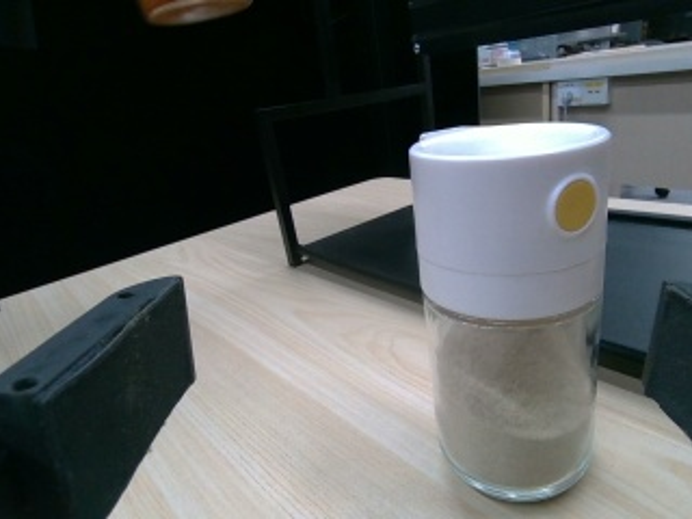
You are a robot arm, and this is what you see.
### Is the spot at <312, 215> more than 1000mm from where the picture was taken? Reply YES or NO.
NO

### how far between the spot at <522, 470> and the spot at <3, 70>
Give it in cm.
Roughly 128.9cm

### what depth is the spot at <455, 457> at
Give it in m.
Roughly 0.176m

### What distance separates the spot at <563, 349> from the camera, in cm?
Roughly 14.4cm

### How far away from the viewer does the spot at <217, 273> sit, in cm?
Roughly 43.0cm

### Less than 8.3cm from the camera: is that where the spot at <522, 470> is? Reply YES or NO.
NO

